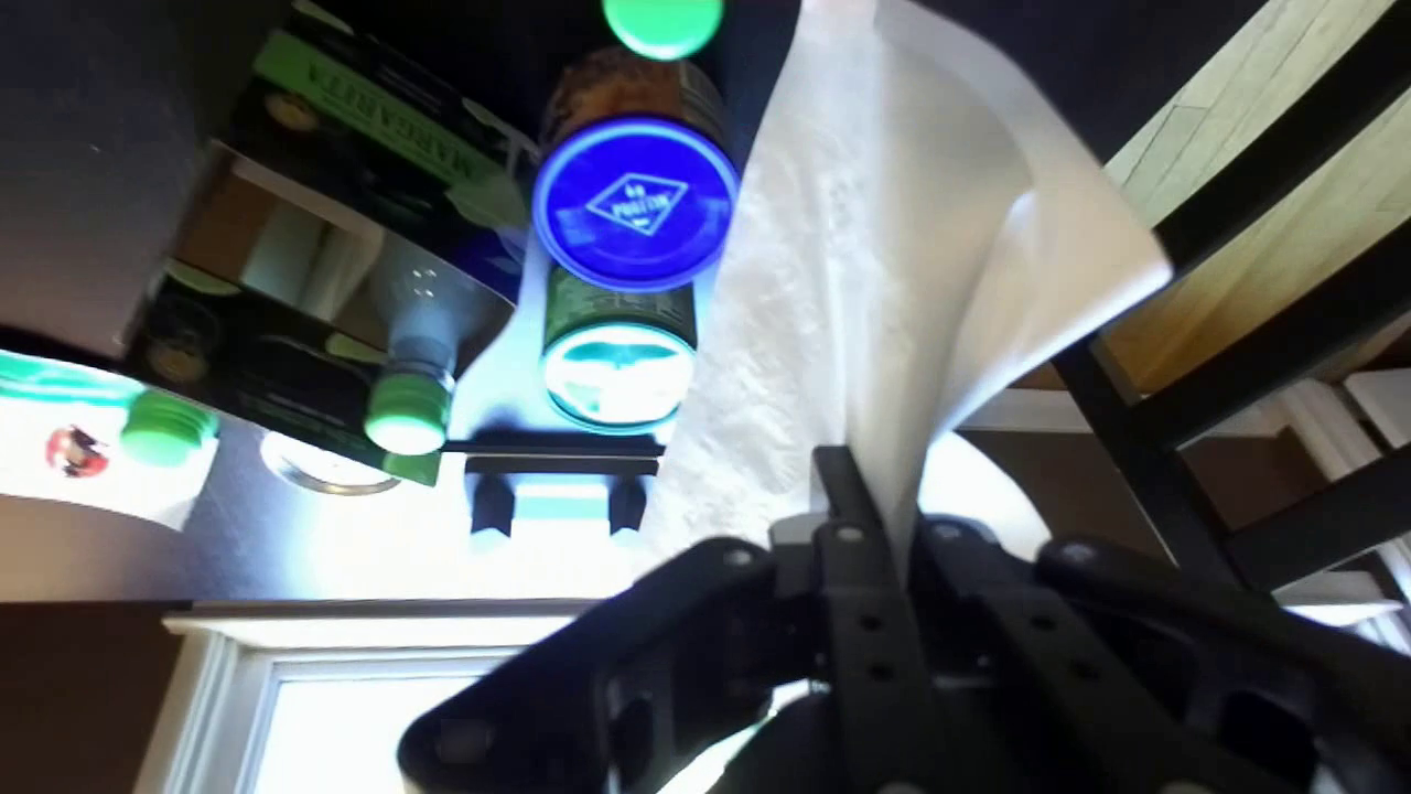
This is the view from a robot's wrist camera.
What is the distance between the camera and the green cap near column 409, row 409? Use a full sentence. The camera sees the green cap near column 409, row 409 at a depth of 27.2 cm.
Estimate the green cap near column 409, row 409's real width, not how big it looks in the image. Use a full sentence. The span of the green cap near column 409, row 409 from edge to edge is 2.5 cm.
